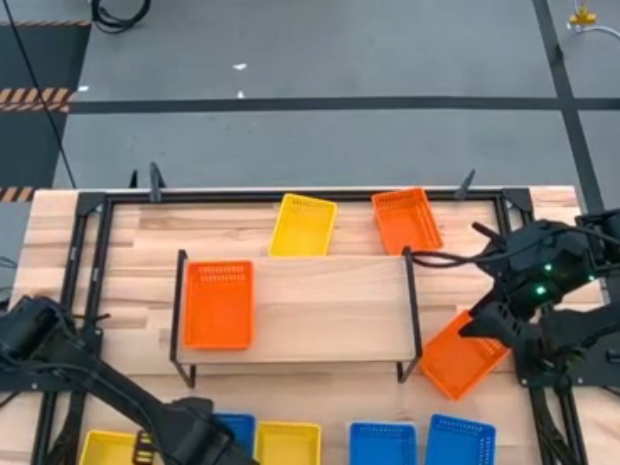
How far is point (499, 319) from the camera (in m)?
0.674
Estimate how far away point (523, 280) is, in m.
0.710
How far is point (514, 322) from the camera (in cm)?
68.8
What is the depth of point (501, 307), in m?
0.685
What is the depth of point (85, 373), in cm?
64.5
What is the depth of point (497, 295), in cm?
79.6
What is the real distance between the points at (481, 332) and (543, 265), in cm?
16.0
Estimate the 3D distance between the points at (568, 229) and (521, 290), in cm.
12.6
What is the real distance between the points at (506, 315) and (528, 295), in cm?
5.2
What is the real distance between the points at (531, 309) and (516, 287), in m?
0.037
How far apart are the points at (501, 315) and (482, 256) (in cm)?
8.6
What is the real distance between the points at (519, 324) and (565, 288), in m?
0.071
